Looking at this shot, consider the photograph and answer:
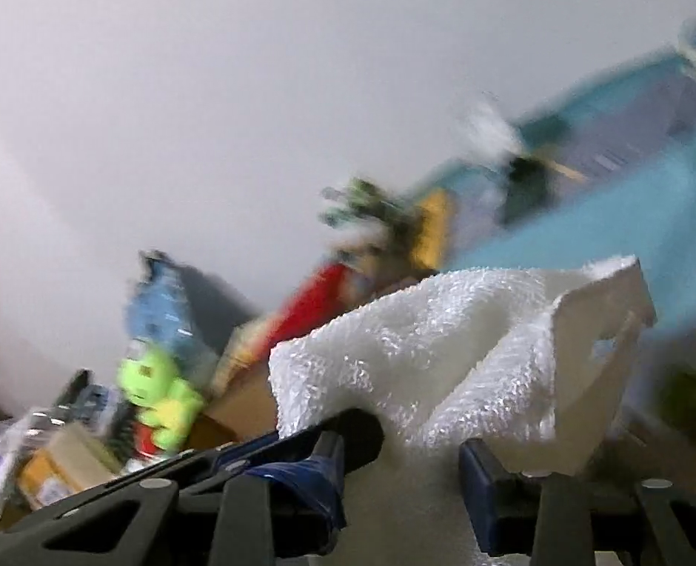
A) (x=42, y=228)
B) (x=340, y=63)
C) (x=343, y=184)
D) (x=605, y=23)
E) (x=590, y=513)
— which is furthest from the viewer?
(x=42, y=228)

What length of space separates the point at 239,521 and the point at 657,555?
0.199 feet

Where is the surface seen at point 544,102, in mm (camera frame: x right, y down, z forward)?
(248, -236, 655)

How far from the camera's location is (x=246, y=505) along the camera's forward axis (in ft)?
0.265

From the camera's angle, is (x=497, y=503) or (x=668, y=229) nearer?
(x=497, y=503)

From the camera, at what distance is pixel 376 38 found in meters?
0.666

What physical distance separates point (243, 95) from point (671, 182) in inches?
23.34

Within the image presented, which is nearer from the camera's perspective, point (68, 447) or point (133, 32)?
point (133, 32)

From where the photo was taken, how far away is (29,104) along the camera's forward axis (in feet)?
2.899

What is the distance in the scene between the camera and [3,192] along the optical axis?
1.052 meters

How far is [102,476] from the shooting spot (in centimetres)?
89.4

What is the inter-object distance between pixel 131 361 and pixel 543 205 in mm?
684

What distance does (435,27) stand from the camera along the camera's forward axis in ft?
2.084

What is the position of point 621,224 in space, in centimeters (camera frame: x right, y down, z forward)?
(23.1, -5.3, 42.9)

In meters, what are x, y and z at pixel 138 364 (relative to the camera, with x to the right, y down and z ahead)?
(-0.348, 0.130, 0.861)

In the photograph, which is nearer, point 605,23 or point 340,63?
point 605,23

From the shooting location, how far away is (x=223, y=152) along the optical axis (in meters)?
0.845

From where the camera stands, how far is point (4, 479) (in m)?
1.029

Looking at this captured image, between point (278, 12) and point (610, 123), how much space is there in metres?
0.449

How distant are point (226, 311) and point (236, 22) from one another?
564 mm

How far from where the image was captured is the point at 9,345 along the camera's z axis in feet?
4.834

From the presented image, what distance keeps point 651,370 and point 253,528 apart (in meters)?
0.312

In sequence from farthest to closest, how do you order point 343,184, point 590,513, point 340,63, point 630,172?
point 343,184 → point 340,63 → point 630,172 → point 590,513
